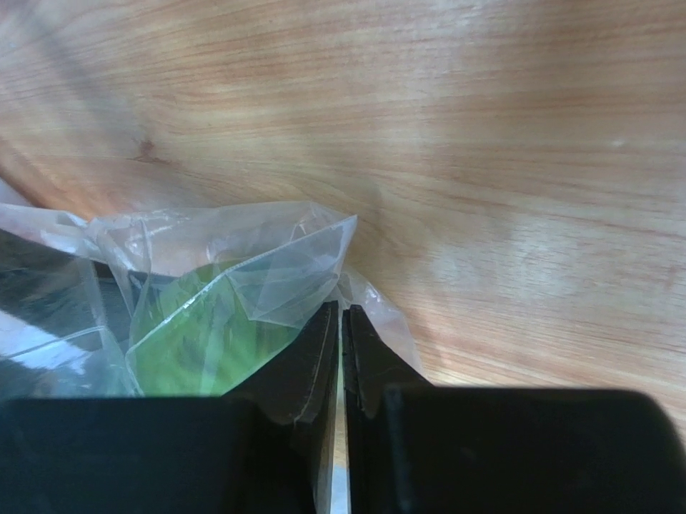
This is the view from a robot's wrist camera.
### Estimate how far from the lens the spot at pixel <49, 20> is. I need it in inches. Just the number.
5.4

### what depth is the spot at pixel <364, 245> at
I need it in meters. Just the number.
0.145

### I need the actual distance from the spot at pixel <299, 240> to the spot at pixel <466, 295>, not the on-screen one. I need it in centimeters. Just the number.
5.6

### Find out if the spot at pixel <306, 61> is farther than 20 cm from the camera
no

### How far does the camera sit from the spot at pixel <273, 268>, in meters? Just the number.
0.156

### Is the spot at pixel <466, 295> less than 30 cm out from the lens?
yes

